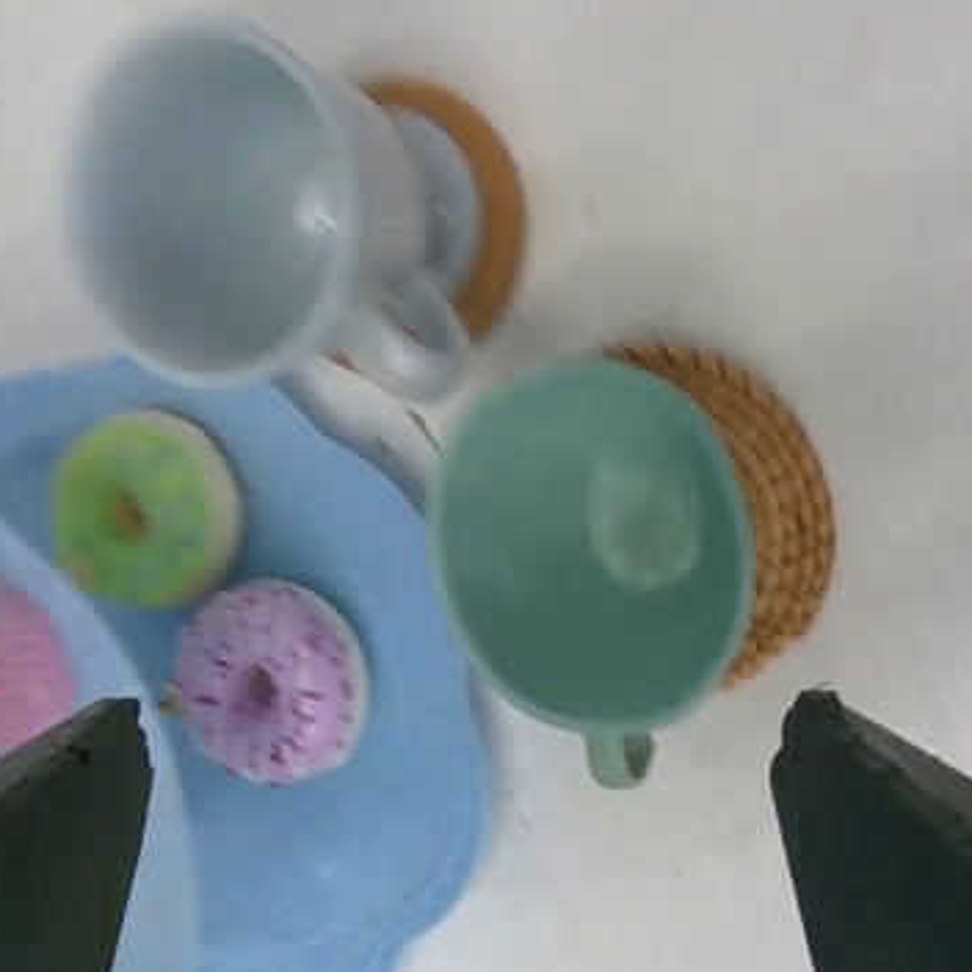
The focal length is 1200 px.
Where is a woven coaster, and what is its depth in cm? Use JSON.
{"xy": [782, 479], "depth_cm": 33.5}
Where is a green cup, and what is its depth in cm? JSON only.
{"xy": [586, 506], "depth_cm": 35.0}
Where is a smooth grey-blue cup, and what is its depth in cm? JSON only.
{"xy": [269, 202], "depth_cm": 32.4}
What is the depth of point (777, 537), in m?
0.33
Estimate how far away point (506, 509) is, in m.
0.33
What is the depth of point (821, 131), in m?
0.32
